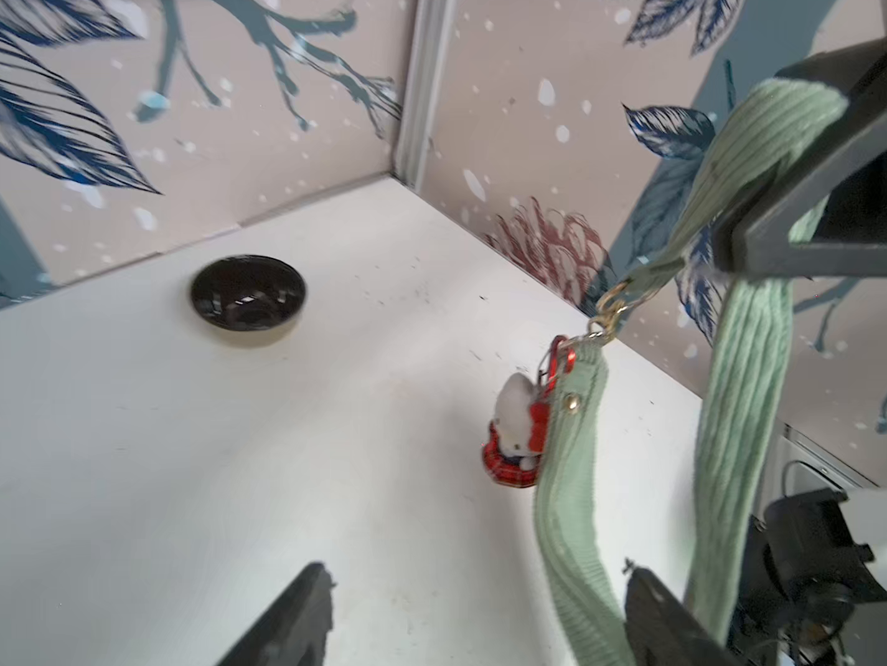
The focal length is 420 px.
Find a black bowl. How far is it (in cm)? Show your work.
Location: (250, 290)
Edges: (248, 255), (248, 331)
Apparent span = 331 − 255 = 76 px
Physical span ≈ 8.3 cm
Distance = focal length × physical span ÷ apparent span = 420 × 8.3 ÷ 76 = 45.9 cm
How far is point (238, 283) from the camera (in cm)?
47.9
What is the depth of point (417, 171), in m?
0.85
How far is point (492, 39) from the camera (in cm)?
65.9
